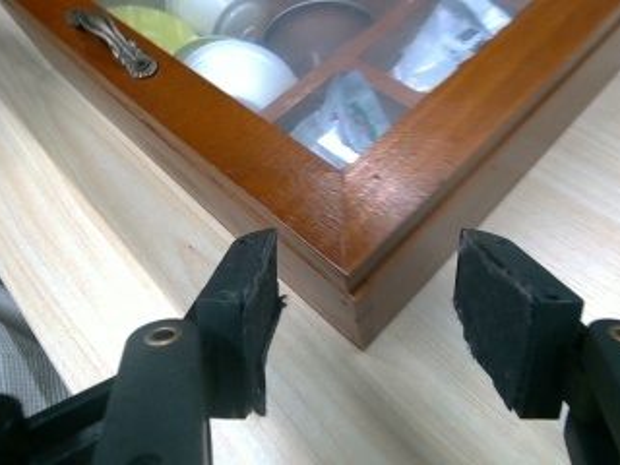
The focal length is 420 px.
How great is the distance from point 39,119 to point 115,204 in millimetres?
87

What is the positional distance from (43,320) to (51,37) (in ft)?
0.38

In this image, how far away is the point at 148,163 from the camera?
20.8 centimetres

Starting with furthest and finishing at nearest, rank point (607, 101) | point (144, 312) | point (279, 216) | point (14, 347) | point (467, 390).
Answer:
point (14, 347), point (607, 101), point (144, 312), point (467, 390), point (279, 216)

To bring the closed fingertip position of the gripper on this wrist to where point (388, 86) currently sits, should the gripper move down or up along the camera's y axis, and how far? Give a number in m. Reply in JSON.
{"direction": "up", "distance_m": 0.058}

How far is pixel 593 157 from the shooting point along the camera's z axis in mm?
174

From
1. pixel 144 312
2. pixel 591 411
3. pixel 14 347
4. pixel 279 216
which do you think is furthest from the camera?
pixel 14 347

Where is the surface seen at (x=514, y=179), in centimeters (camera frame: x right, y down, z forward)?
(8.1, -2.1, 16.2)

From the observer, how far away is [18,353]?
240 mm

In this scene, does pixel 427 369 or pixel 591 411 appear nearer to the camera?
pixel 591 411

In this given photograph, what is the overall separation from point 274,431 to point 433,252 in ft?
0.26

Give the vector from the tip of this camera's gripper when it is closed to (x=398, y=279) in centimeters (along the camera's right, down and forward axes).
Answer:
(1.2, 0.5, 1.1)

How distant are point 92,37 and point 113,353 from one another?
0.387 feet

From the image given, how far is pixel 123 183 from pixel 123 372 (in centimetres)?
16.3

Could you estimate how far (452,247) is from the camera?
153 mm

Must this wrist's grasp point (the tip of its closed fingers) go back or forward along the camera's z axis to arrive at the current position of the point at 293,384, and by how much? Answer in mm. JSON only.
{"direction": "forward", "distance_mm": 33}

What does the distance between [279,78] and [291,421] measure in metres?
0.12

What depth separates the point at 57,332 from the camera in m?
0.17

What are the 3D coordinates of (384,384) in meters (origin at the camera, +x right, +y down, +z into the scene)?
(0.025, 0.051, 0.141)

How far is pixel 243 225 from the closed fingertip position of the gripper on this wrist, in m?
0.05

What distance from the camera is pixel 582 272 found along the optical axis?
15.0 centimetres

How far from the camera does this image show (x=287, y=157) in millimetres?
115

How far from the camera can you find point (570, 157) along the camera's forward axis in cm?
17.6

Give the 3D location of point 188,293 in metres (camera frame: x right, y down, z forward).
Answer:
(-0.048, 0.024, 0.169)

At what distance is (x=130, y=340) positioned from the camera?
67 mm

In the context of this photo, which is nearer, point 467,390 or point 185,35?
point 467,390

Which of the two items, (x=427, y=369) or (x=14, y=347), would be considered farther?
(x=14, y=347)
